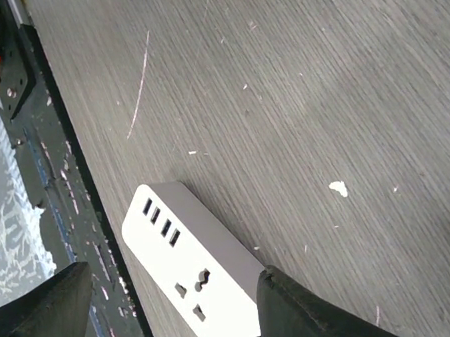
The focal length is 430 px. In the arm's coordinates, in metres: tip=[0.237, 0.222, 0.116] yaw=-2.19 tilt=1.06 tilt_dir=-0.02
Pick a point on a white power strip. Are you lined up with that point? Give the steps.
White power strip: at (204, 270)
Going straight down, the gripper lands at: (320, 244)
Offset right in the image ~ -0.057 m
Offset up in the image ~ -0.018 m
Image right, in the arm's axes = (cos(yaw), sin(yaw)) = (cos(-2.19), sin(-2.19)) = (-0.580, -0.814)
Image up, in the arm's axes = (-sin(yaw), cos(yaw)) = (0.814, -0.580)
Move = offset right * image right + offset up * image up = -0.057 * (-0.580, -0.814) + (-0.018) * (0.814, -0.580) = (0.018, 0.057) m
Target = tip + move = (0.237, 0.222) + (0.018, 0.057) = (0.255, 0.279) m
Distance to move = sqrt(0.018**2 + 0.057**2) = 0.060 m
Lined up (within 0.02 m)? 0.060 >= 0.02, so no
